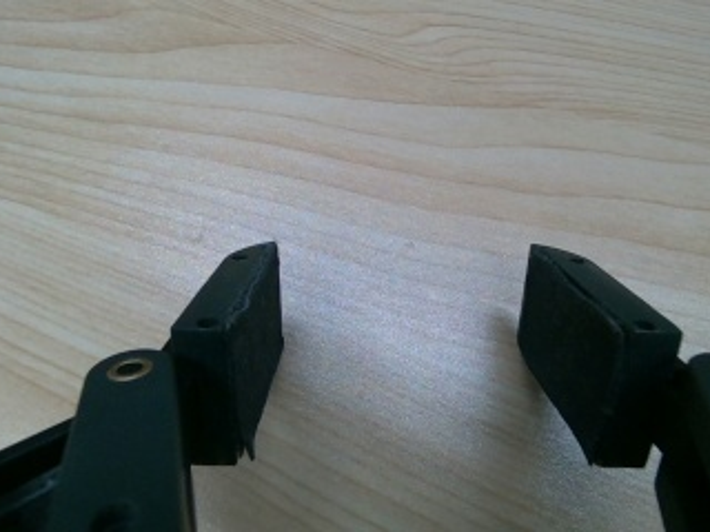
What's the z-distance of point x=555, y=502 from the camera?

9.0 centimetres

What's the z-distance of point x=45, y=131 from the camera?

13.9 centimetres

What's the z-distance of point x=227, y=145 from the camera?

13.6 centimetres

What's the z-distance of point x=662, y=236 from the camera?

11.9 centimetres

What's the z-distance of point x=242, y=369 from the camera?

6.8 centimetres

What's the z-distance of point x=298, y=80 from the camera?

14.9 centimetres

